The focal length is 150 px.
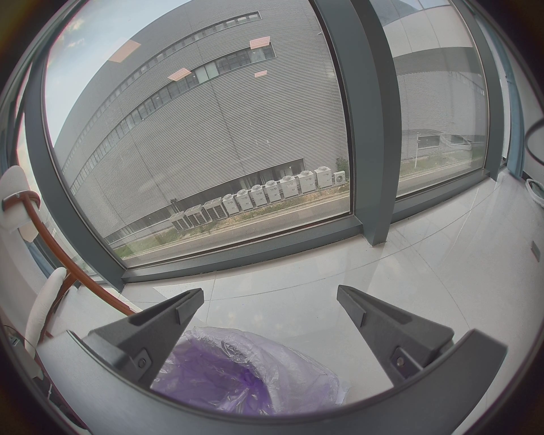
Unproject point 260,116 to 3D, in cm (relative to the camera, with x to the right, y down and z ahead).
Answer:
(-3.1, -29.4, 37.6)

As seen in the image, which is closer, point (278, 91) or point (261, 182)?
point (278, 91)

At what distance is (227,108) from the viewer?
0.35m

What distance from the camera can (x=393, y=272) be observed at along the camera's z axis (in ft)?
1.20

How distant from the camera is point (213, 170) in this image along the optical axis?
45.4 cm

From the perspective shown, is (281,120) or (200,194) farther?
(200,194)

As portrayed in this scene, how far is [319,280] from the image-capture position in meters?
0.44

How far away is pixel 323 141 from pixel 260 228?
1.283 ft

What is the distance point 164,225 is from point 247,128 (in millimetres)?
522

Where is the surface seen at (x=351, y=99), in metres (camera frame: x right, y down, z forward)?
(0.229, -0.340, 0.316)

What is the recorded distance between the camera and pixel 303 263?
20.10 inches

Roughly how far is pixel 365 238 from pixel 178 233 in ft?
2.54

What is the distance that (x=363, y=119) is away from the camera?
0.31 m

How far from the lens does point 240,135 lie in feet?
1.32

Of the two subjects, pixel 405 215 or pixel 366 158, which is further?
pixel 405 215

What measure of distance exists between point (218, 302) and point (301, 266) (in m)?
0.33

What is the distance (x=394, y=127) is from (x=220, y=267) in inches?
29.11

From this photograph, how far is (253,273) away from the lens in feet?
1.76

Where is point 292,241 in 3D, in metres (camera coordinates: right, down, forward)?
(0.079, 0.086, 0.546)

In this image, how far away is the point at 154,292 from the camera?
0.58m

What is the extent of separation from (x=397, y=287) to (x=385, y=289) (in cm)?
3.7
